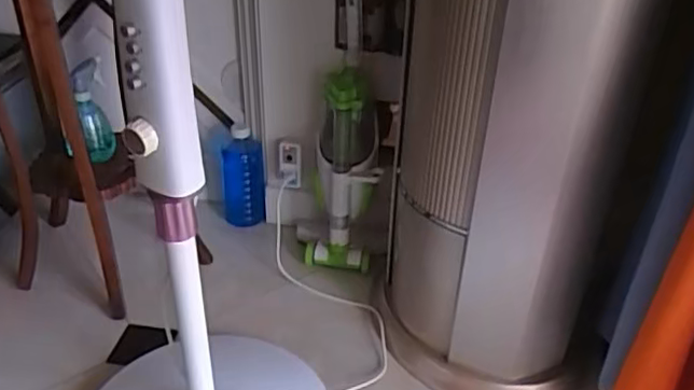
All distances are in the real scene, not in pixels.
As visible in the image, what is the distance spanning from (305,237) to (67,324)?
0.500m

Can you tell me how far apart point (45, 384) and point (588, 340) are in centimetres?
93.2

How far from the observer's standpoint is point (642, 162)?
1.035 m

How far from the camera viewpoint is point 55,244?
1506 millimetres

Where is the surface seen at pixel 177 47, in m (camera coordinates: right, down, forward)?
(-0.168, -0.145, 0.655)

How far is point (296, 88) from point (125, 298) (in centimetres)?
53.0

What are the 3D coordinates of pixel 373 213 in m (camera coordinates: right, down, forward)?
(0.053, 0.038, 1.326)

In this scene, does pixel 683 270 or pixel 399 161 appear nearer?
pixel 683 270

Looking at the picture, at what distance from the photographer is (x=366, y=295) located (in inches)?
51.56

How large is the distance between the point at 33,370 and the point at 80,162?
1.204ft

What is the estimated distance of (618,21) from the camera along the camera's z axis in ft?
2.723

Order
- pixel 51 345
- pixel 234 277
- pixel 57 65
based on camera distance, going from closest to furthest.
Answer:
1. pixel 57 65
2. pixel 51 345
3. pixel 234 277

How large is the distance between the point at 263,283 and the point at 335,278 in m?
0.155

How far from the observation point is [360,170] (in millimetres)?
1246

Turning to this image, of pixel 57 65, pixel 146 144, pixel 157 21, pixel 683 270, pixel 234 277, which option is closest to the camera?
pixel 157 21

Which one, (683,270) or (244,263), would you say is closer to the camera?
(683,270)

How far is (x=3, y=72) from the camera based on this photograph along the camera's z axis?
1377 millimetres

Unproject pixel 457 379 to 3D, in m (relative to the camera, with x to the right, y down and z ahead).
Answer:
(0.185, 0.310, 1.095)

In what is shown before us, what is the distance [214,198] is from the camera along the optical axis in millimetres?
1515

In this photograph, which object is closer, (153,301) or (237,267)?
(153,301)

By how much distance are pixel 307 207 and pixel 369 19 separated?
43.2 centimetres

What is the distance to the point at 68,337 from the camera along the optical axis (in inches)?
47.18

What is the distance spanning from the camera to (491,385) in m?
1.080
